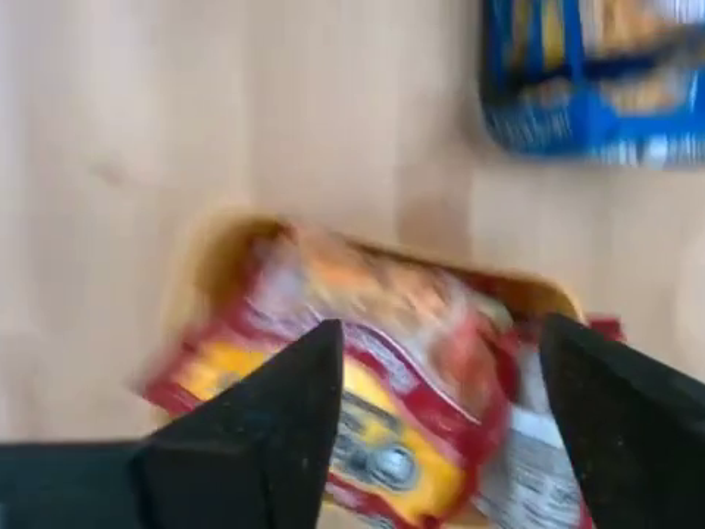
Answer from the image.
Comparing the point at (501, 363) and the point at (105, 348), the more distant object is the point at (105, 348).
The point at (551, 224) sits 293 mm from the camera.
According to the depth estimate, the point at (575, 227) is 293 mm from the camera.
